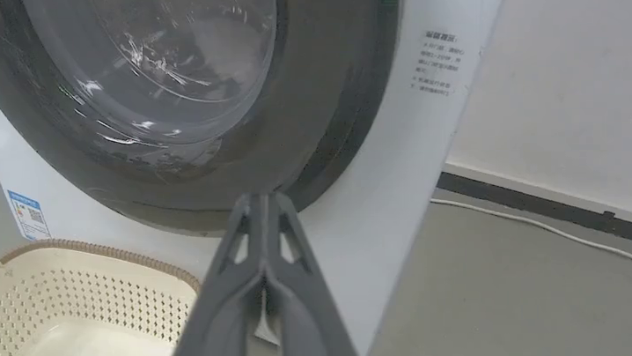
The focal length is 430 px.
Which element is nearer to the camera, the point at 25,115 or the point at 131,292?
the point at 25,115

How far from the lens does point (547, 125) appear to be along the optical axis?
879 mm

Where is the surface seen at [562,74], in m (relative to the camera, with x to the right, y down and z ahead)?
(0.433, -0.183, 0.825)

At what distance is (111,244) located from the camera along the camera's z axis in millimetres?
608

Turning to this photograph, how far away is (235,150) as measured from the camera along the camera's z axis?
40.5 centimetres

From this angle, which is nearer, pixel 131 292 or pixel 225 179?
pixel 225 179

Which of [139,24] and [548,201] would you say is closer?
[139,24]

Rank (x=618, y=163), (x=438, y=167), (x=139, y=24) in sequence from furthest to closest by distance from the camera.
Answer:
(x=618, y=163), (x=139, y=24), (x=438, y=167)

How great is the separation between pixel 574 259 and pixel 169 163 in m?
0.806

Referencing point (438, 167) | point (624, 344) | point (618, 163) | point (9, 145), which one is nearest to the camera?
point (438, 167)

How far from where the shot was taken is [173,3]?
0.422 meters

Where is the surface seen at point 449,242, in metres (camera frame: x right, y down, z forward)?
(0.256, 0.127, 0.888)

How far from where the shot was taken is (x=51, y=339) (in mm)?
585

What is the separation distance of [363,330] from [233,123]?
0.295 m

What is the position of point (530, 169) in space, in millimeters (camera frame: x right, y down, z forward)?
(428, -17, 936)

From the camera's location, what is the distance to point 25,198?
0.623 metres

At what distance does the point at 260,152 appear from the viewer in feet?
1.284

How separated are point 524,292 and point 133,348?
0.667m

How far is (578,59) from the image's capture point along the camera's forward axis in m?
0.805

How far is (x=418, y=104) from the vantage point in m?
0.359

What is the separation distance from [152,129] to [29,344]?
38.2 centimetres

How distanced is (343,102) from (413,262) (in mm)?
571

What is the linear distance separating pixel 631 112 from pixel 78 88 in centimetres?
90.2
